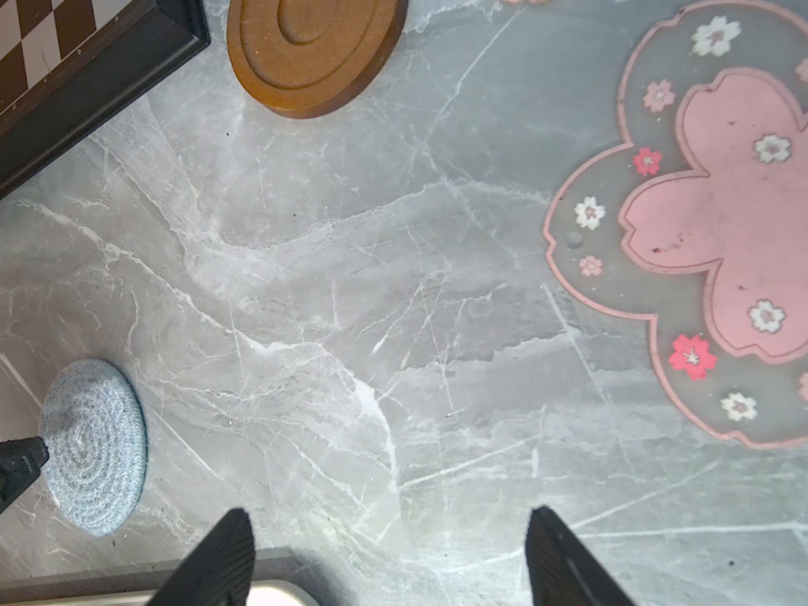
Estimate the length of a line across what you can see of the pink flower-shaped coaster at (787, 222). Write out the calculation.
Actual size ≈ 15.0 cm
Opposite edges: (776, 6), (776, 446)
Size in the image = 446 - 6 = 440 px
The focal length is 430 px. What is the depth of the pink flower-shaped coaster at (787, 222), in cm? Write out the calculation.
Depth = focal length × actual size / size in the image = 430 × 15.0 / 440 = 14.7 cm
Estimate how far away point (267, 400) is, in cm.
23.8
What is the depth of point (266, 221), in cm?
24.5
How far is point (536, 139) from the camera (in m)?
0.19
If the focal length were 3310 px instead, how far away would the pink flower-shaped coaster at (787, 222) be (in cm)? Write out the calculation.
Depth = focal length × actual size / size in the image = 3310 × 15.0 / 440 = 112.8 cm
